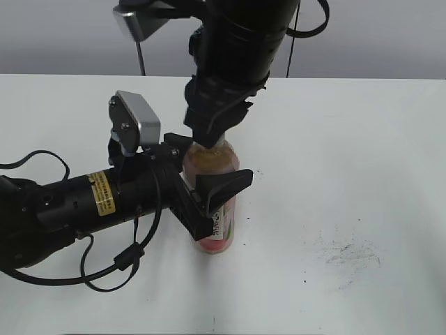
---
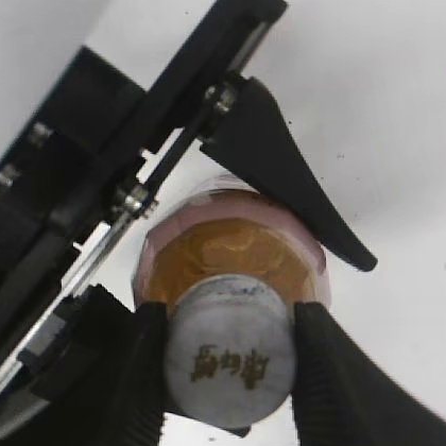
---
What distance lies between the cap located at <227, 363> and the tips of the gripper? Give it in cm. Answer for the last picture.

About 1.6 centimeters from the cap located at <227, 363>.

